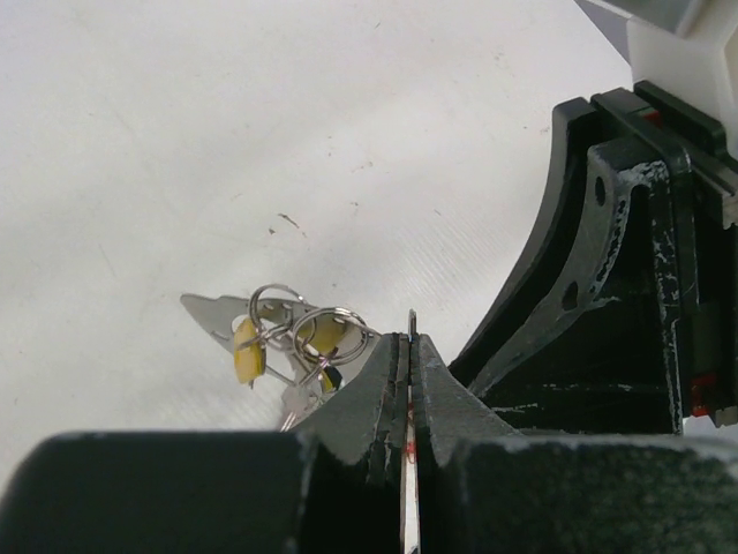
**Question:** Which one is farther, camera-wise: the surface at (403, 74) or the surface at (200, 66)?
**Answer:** The surface at (403, 74), by depth.

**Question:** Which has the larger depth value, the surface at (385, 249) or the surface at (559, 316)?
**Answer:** My answer is the surface at (385, 249).

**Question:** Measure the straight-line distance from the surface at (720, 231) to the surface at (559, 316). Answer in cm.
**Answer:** Around 4.9 centimeters.

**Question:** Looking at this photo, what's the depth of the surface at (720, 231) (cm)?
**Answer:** That's 11.1 centimeters.

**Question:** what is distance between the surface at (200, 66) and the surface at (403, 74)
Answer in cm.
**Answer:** Straight line: 18.1 centimeters.

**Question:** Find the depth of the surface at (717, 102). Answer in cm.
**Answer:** That's 11.3 centimeters.

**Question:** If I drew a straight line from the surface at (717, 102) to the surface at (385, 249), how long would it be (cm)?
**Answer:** Approximately 30.3 centimeters.

